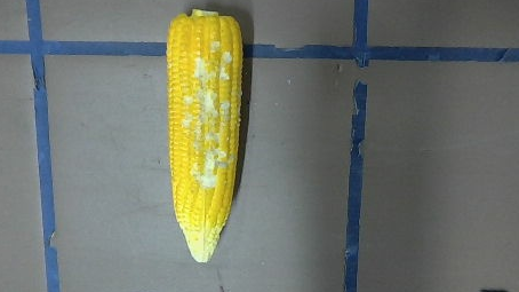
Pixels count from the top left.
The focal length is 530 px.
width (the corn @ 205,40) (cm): 5
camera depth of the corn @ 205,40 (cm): 34
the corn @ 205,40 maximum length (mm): 181
